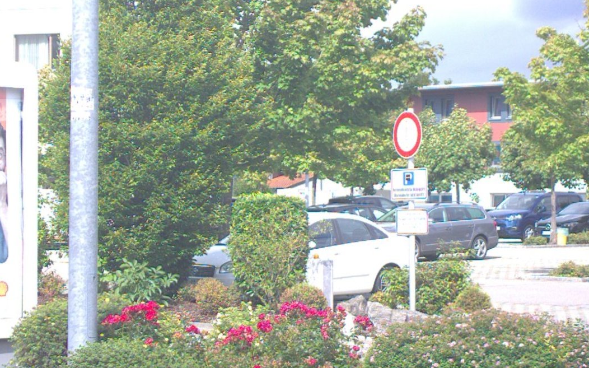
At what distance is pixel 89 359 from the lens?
11628mm

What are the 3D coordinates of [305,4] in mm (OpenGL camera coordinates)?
(176, 2826, -30526)

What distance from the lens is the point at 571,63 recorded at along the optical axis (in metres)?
40.6

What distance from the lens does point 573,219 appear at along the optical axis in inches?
2413

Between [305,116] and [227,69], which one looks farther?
[305,116]

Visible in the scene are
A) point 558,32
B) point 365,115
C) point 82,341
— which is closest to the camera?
point 82,341

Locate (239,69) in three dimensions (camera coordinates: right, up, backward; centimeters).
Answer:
(-77, 159, -2680)

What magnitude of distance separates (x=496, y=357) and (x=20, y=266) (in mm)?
4594

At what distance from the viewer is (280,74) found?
30.1m

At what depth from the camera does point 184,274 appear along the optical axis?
88.5 feet

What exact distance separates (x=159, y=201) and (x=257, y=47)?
17.8ft

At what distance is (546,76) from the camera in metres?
38.9

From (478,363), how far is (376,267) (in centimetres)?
1979

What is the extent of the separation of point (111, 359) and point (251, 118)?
1540 cm

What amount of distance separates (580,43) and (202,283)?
13.2 m

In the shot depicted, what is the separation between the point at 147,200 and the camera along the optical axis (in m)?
26.7

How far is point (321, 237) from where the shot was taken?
25.5 meters

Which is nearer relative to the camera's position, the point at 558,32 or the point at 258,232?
the point at 258,232

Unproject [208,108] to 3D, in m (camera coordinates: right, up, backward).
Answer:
(-1.18, 1.03, -26.51)

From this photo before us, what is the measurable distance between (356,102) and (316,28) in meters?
3.31

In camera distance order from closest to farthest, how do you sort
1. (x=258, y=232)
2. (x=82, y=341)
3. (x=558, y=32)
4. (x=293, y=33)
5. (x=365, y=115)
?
(x=82, y=341)
(x=258, y=232)
(x=293, y=33)
(x=365, y=115)
(x=558, y=32)

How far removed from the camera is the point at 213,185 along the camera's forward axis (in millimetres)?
26467
